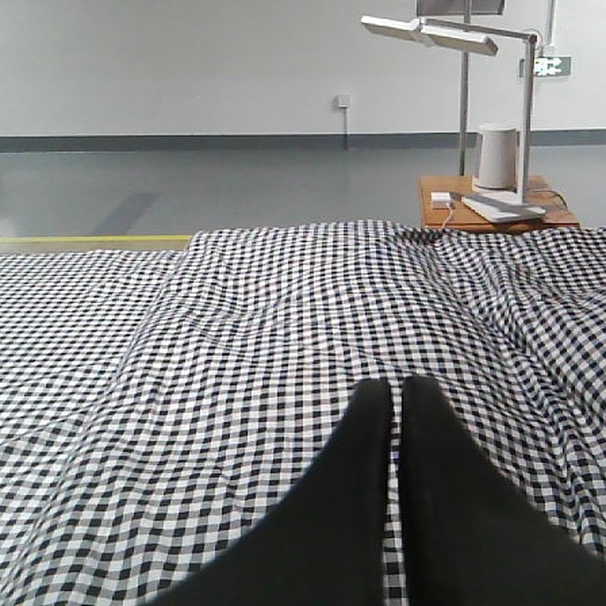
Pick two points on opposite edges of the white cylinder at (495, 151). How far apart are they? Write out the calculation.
Real span ~ 18.5 cm
Edge pixels: (494, 190), (497, 125)
Span in pixels = sqrt((497 - 494)**2 + (190 - 125)**2) = 65 px
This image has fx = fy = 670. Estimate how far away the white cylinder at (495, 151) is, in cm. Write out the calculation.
Depth = focal length * real span / span in pixels = 670 * 18.5 / 65 = 190.7 cm
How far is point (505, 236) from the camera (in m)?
1.502
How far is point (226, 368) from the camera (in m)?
0.896
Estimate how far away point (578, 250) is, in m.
1.400
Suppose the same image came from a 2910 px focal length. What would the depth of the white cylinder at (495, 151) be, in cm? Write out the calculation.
Depth = focal length * real span / span in pixels = 2910 * 18.5 / 65 = 828.2 cm
